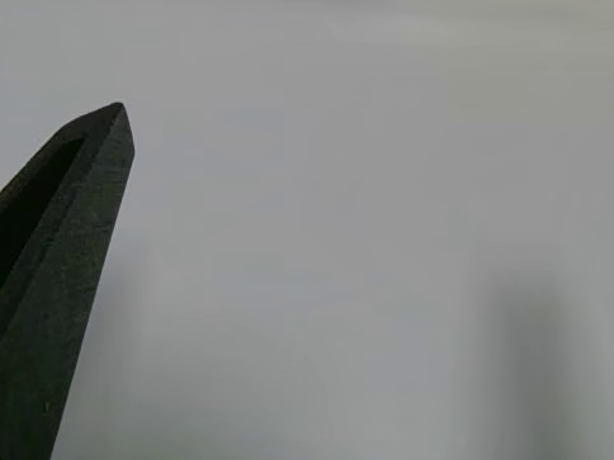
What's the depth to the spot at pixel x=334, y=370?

7.6 in

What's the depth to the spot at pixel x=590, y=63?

9.6 in

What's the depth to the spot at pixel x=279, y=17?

10.1 in

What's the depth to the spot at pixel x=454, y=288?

8.0 in

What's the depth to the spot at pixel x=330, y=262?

8.2 in

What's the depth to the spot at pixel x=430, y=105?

9.3 in

